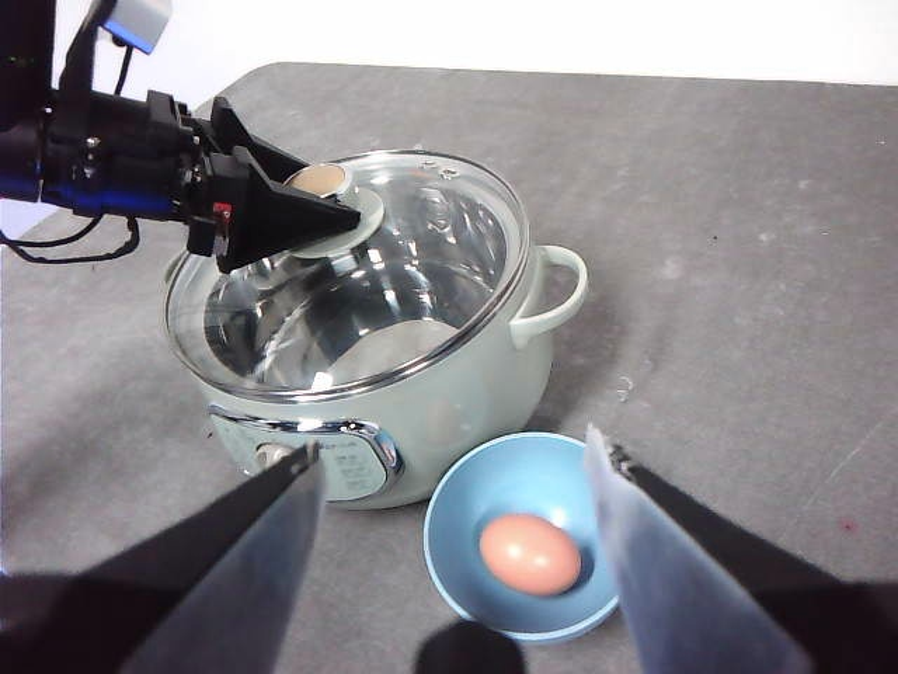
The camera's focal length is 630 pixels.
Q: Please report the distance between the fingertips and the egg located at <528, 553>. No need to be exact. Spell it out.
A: Two hundred forty-five millimetres.
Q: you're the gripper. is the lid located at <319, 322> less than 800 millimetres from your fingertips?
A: Yes.
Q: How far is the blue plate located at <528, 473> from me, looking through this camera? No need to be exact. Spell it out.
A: Three hundred ninety-seven millimetres.
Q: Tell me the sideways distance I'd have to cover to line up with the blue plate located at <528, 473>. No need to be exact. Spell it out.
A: Right by forty-three millimetres.
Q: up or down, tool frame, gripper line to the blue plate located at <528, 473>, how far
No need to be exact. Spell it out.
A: Down by one hundred fifty-three millimetres.
